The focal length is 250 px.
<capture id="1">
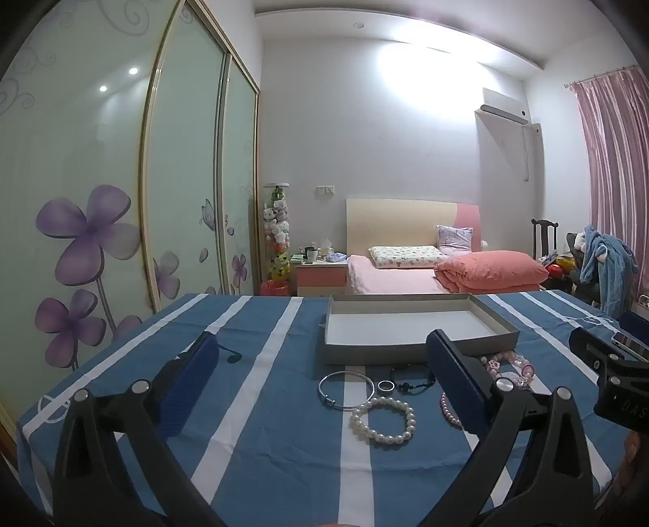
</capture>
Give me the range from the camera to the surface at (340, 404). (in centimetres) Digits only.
25.7
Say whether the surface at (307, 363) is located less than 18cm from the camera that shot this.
Nope.
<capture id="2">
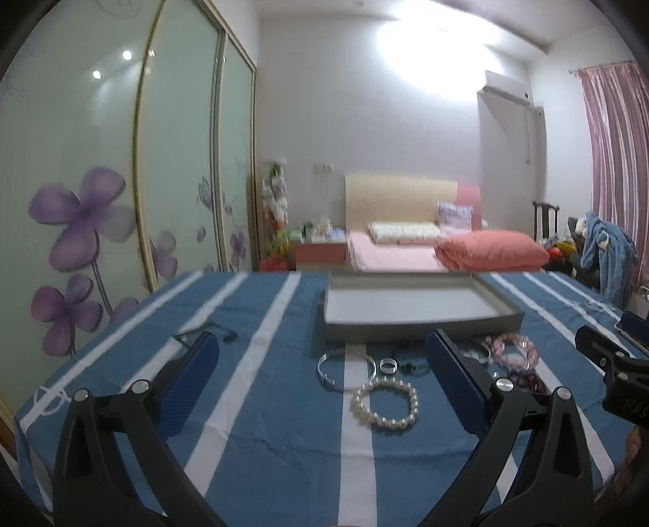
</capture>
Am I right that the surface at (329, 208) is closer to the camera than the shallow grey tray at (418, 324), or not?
Nope.
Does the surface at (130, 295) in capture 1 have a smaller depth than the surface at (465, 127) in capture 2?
Yep.
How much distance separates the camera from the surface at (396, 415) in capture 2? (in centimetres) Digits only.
20.6
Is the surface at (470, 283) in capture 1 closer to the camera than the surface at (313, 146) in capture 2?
Yep.
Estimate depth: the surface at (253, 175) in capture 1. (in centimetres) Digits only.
227.3
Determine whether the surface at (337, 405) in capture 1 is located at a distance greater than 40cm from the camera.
Nope.
